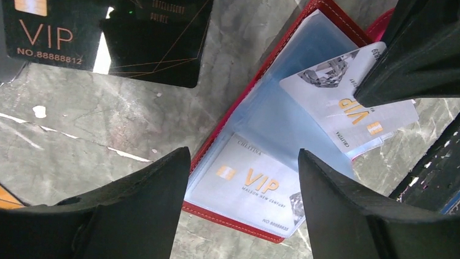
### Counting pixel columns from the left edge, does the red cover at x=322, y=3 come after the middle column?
yes

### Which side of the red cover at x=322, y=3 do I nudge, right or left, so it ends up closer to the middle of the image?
right

